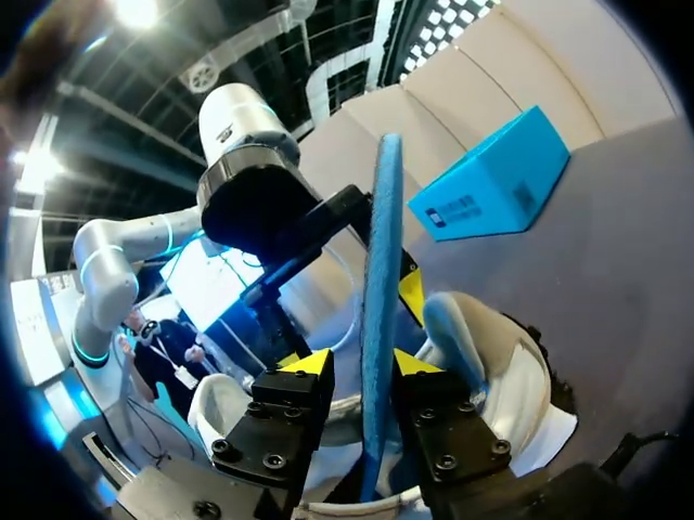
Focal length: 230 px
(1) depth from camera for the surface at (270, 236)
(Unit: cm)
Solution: 16
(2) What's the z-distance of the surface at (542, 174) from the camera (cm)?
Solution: 29
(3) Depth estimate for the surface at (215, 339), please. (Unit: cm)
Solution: 192
